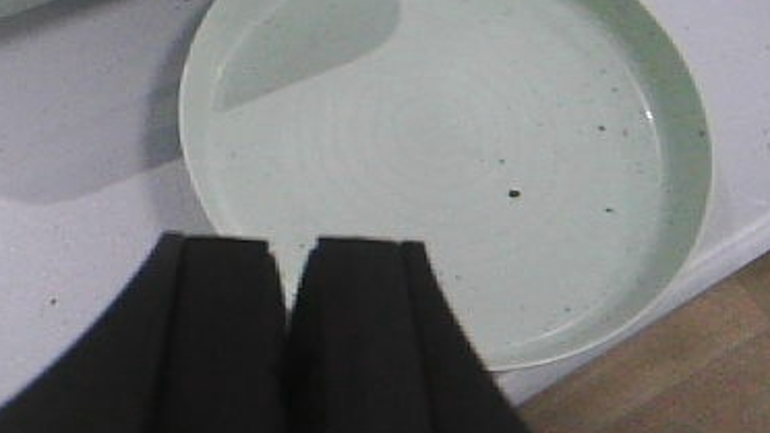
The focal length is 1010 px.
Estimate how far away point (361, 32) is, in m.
0.387
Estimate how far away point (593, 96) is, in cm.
37.9
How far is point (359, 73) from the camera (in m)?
0.377
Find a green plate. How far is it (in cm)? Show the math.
Pixel: (431, 75)
Opposite edges: (202, 23), (701, 226)
Apparent size = √((701 - 202)² + (226 - 23)²) = 539 px
Physical size ≈ 18.4 cm
Depth = focal length × physical size / apparent size = 1010 × 18.4 / 539 = 34.5 cm
